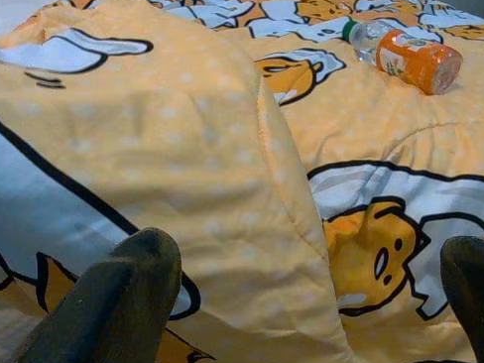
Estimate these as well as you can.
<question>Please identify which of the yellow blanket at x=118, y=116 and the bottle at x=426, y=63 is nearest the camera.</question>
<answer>The yellow blanket.</answer>
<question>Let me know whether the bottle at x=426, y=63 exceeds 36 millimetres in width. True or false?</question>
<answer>True.</answer>
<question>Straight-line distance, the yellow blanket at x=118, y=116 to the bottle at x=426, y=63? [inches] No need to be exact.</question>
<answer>14 inches.</answer>
